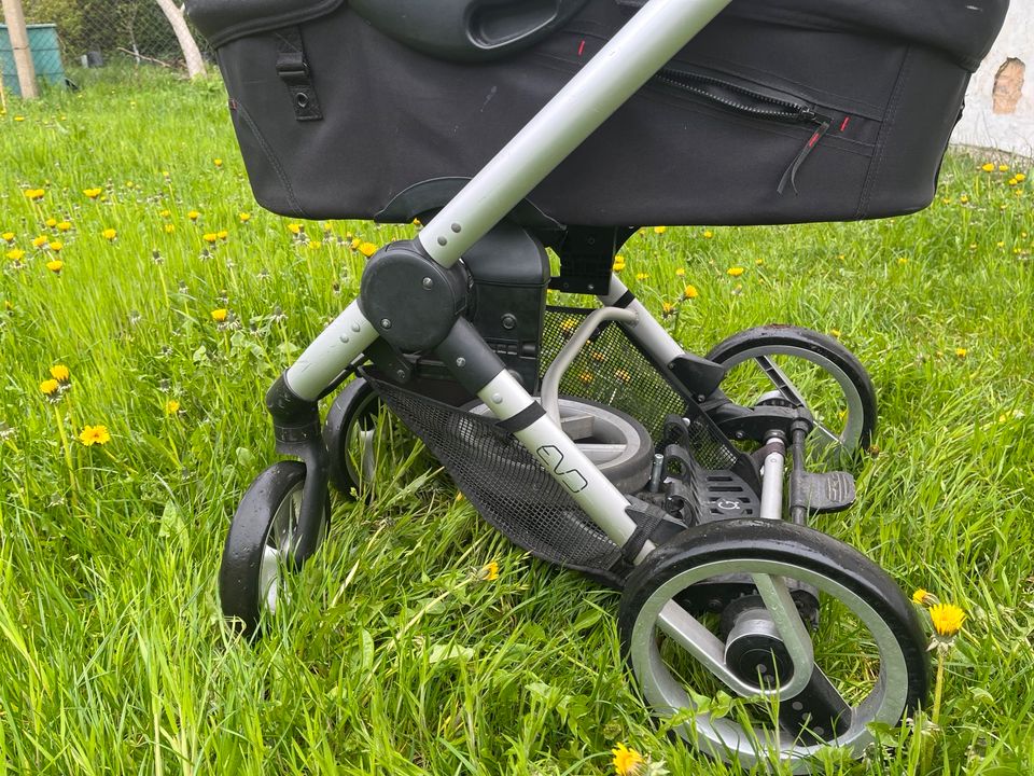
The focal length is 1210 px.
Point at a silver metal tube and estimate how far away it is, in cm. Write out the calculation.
Pixel: (563, 461)
Endpoints: (490, 382), (647, 554)
Span in the image = sqrt((647 - 490)^2 + (554 - 382)^2) = 233 px
Physical span ≈ 25.2 cm
Distance from the camera = focal length * physical span / span in the image = 1210 * 25.2 / 233 = 130.9 cm
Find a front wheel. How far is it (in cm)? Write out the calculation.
Pixel: (262, 545)
Endpoints: (238, 629), (288, 461)
Span in the image = sqrt((288 - 238)^2 + (629 - 461)^2) = 175 px
Physical span ≈ 20.1 cm
Distance from the camera = focal length * physical span / span in the image = 1210 * 20.1 / 175 = 139.0 cm
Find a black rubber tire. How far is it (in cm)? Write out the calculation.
Pixel: (791, 554)
Endpoints: (653, 552), (918, 617)
Span in the image = sqrt((918 - 653)^2 + (617 - 552)^2) = 273 px
Physical span ≈ 27.6 cm
Distance from the camera = focal length * physical span / span in the image = 1210 * 27.6 / 273 = 122.3 cm
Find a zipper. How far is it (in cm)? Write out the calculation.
Pixel: (753, 109)
Endpoints: (665, 68), (818, 143)
Span in the image = sqrt((818 - 665)^2 + (143 - 68)^2) = 170 px
Physical span ≈ 16.9 cm
Distance from the camera = focal length * physical span / span in the image = 1210 * 16.9 / 170 = 120.3 cm
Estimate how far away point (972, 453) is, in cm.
173.7
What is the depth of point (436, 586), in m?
1.450
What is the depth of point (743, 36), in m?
1.181
